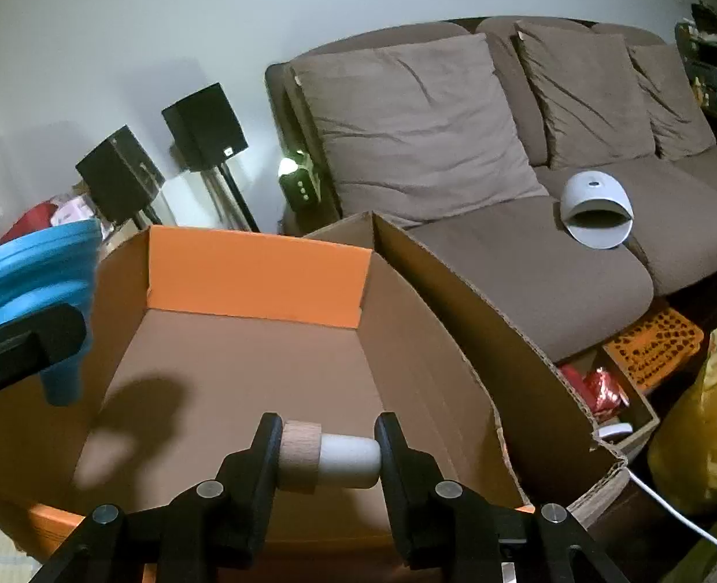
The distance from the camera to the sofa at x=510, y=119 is 84 cm.
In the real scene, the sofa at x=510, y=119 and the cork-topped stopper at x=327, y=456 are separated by 100 cm, point to point.
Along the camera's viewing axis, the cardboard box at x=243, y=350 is 31 cm out.
